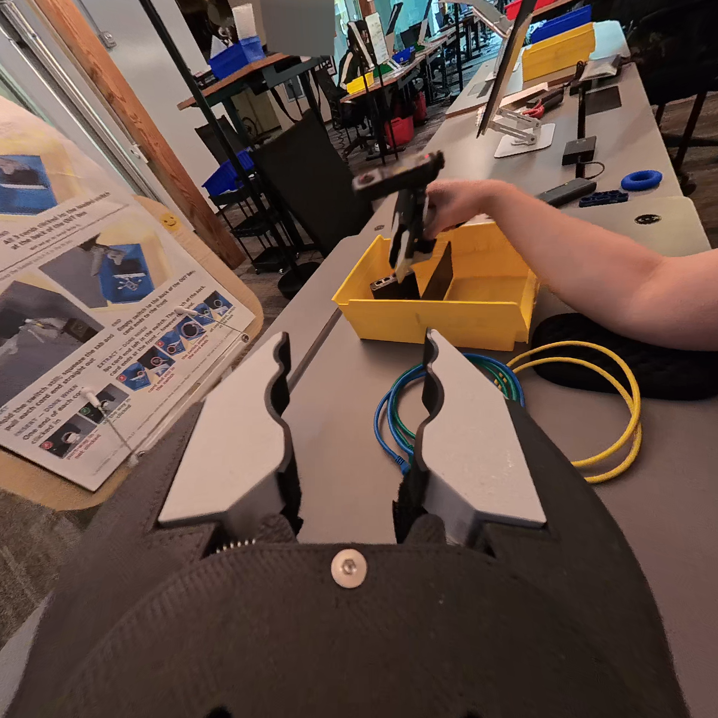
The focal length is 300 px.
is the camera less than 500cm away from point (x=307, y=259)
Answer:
Yes.
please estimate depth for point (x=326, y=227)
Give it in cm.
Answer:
Around 104.6cm.
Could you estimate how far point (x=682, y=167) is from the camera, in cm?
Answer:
Around 174.4cm.
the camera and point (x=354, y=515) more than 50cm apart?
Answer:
No.
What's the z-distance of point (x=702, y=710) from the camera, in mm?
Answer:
Around 201mm.
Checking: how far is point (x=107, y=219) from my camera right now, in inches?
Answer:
Around 14.1in.
